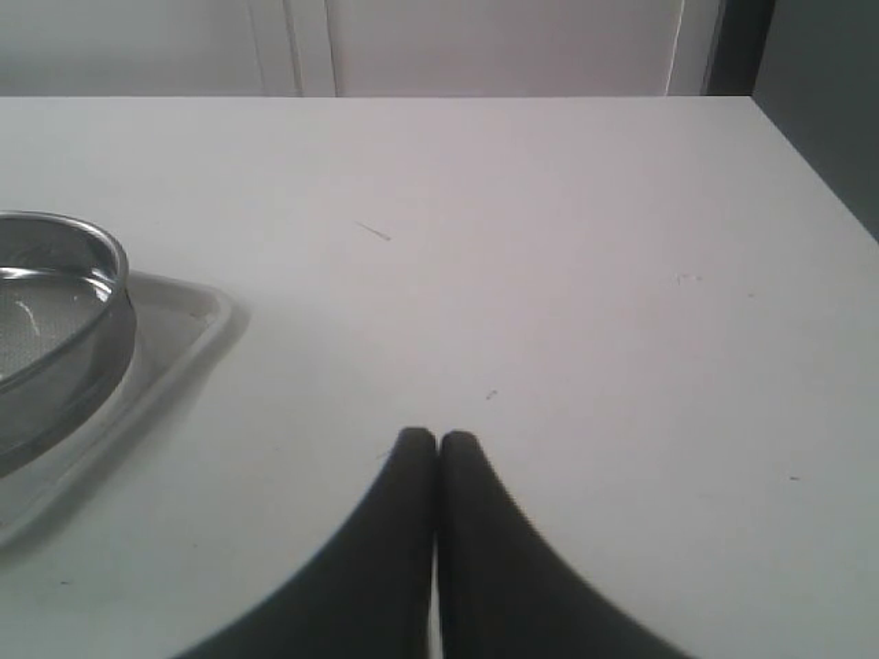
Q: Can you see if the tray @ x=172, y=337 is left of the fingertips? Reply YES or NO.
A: YES
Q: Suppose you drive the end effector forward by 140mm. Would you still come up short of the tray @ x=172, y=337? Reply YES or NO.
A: YES
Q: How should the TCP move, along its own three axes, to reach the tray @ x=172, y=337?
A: left by 150mm; down by 85mm; forward by 261mm
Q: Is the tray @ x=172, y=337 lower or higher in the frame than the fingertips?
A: higher
